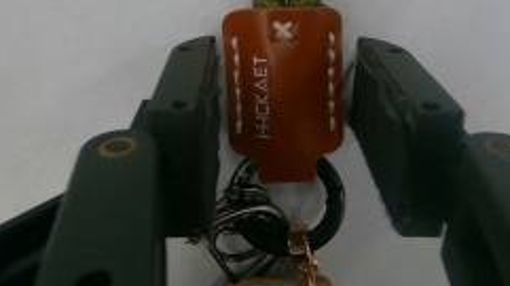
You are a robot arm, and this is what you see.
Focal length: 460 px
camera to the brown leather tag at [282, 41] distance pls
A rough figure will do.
0.09 metres.
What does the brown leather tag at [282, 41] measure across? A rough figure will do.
0.02 metres, roughly.
